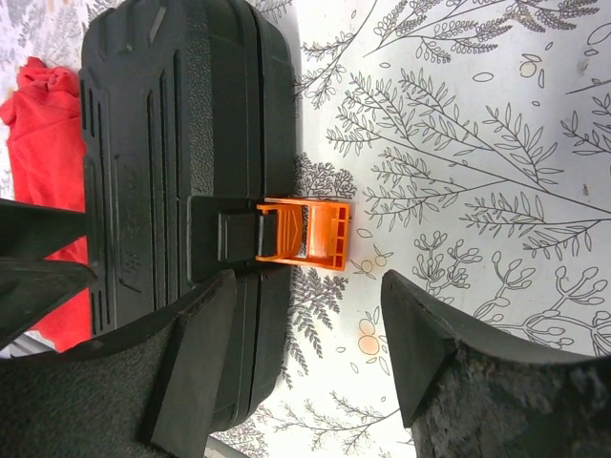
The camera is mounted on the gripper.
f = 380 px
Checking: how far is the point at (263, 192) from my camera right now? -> ~196 mm
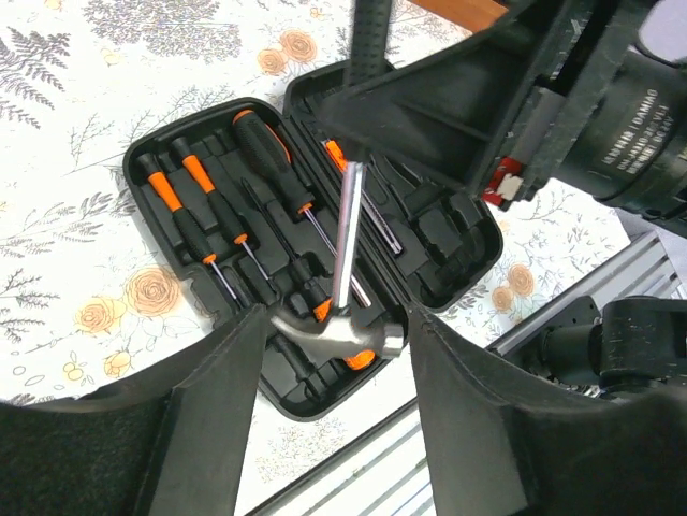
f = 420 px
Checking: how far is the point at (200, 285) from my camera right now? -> ~300 mm
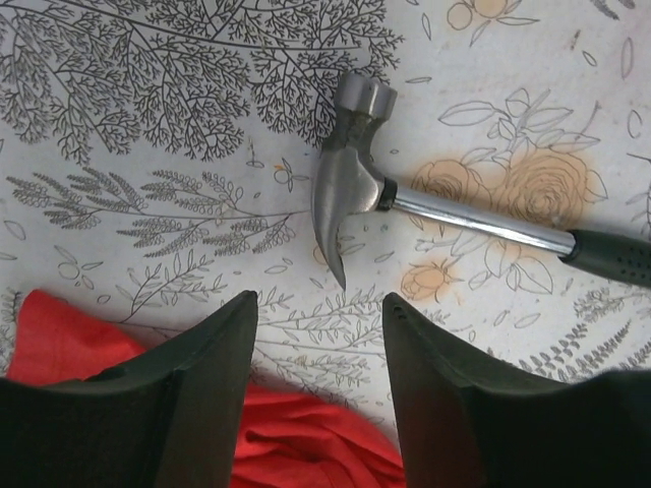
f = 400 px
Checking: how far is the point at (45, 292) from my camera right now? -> ~164 mm
